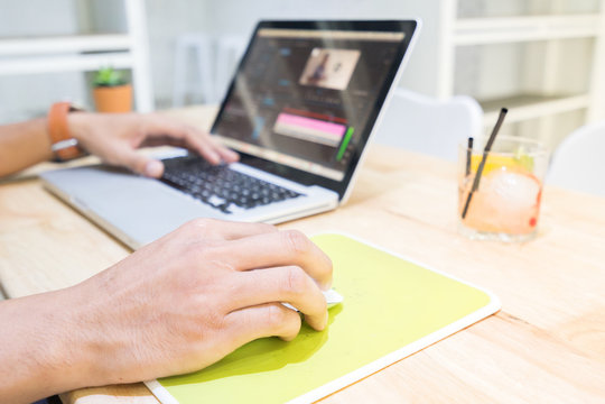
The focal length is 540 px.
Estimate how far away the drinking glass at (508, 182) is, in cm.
67.0
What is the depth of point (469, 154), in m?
0.688
